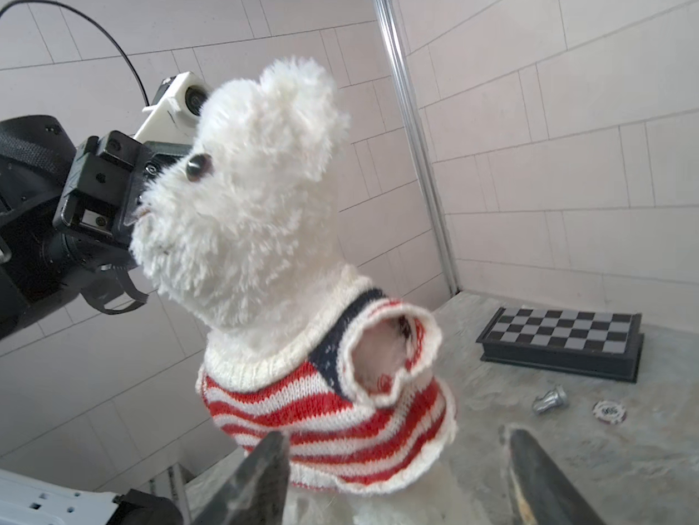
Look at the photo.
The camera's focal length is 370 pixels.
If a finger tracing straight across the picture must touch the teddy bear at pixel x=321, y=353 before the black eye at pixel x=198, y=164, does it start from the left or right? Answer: Right.
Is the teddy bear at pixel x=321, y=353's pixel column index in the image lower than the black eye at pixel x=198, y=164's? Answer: No.
